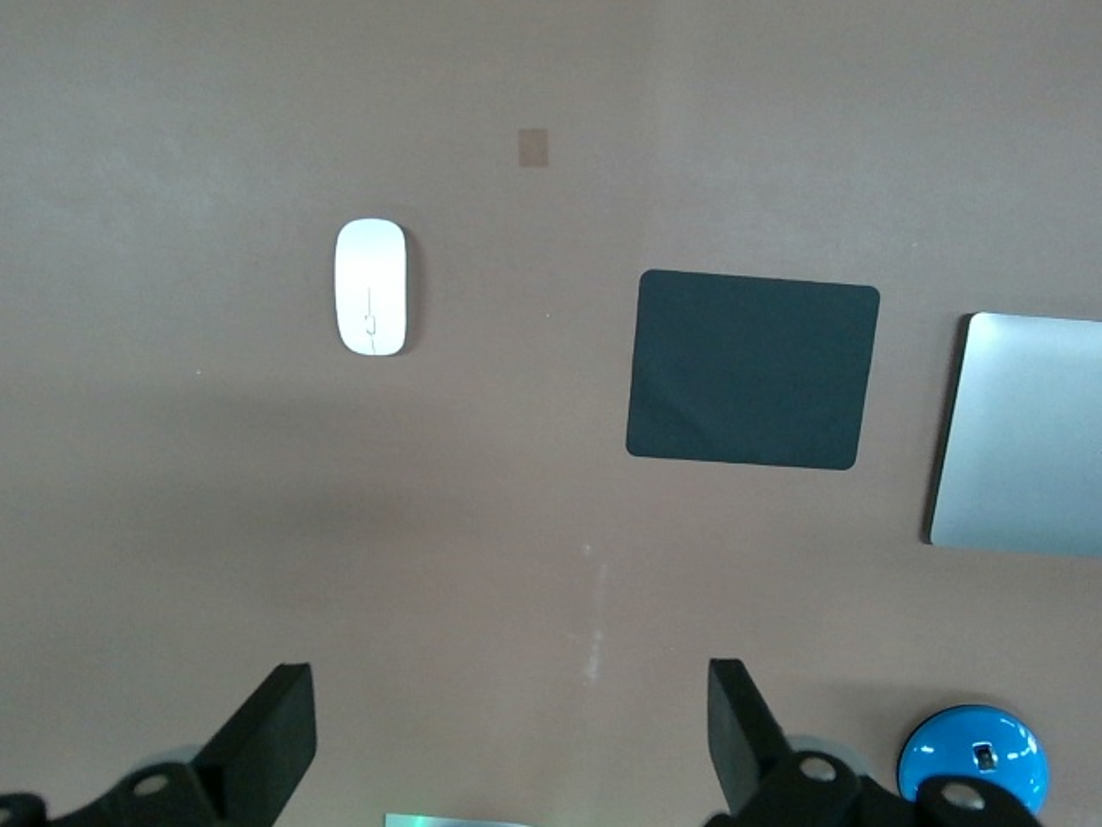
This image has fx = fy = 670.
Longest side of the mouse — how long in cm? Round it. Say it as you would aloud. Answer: eleven centimetres
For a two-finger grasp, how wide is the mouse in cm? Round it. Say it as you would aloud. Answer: six centimetres
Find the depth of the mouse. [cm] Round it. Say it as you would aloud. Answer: fifty-five centimetres
